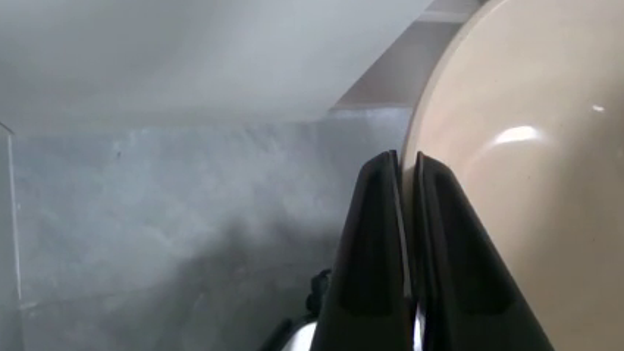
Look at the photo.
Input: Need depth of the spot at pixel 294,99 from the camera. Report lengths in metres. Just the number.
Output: 0.621
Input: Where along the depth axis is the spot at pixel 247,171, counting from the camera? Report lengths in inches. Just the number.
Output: 32.2
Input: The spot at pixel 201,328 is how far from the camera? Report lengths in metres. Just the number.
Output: 0.780
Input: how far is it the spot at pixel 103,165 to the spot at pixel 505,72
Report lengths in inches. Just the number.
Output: 27.5
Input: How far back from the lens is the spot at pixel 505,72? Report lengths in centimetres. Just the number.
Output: 16.1
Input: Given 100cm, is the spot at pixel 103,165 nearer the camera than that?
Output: yep
